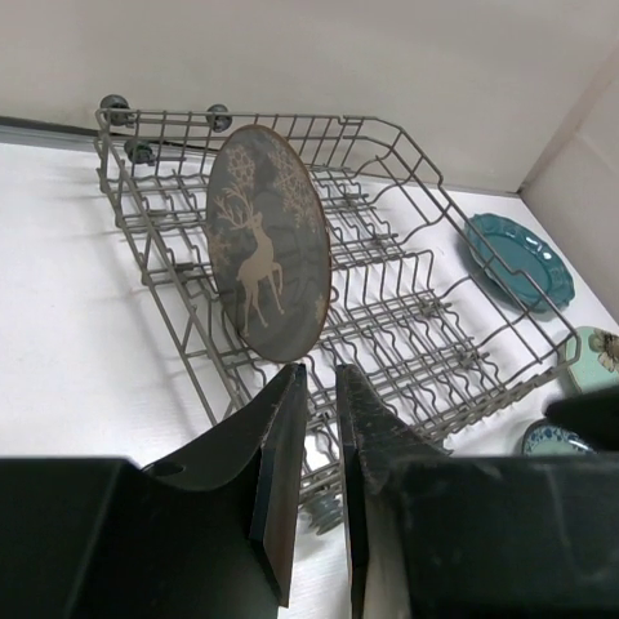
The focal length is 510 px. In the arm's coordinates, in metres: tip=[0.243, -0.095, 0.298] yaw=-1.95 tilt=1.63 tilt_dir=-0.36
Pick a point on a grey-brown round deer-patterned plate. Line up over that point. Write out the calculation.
Grey-brown round deer-patterned plate: pixel (267, 239)
Where the gripper would land: (174, 603)
Gap right in the image ≈ 0.007 m
Gap up in the image ≈ 0.255 m
Image right, in the arm's axes = (cos(yaw), sin(yaw)) = (cos(-1.95), sin(-1.95)) = (-0.370, -0.929)
Image up, in the arm's axes = (-sin(yaw), cos(yaw)) = (0.929, -0.370)
Move = gap right × image right + gap up × image up = 0.007 × (-0.370, -0.929) + 0.255 × (0.929, -0.370) = (0.234, -0.101) m
New position = tip + move = (0.243, -0.095) + (0.234, -0.101) = (0.477, -0.196) m
Distance to move = √(0.234² + (-0.101)²) = 0.255 m
Lined up to begin with (within 0.02 m)? 0.255 ≥ 0.02, so no
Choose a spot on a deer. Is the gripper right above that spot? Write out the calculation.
Deer: pixel (259, 267)
Where the gripper would land: (174, 603)
Gap right in the image ≈ 0.009 m
Gap up in the image ≈ 0.250 m
Image right, in the arm's axes = (cos(yaw), sin(yaw)) = (cos(-1.95), sin(-1.95)) = (-0.370, -0.929)
Image up, in the arm's axes = (-sin(yaw), cos(yaw)) = (0.929, -0.370)
Move = gap right × image right + gap up × image up = 0.009 × (-0.370, -0.929) + 0.250 × (0.929, -0.370) = (0.229, -0.101) m
New position = tip + move = (0.243, -0.095) + (0.229, -0.101) = (0.472, -0.196) m
Distance to move = √(0.229² + (-0.101)²) = 0.250 m
Lined up (within 0.02 m)? 0.250 ≥ 0.02, so no
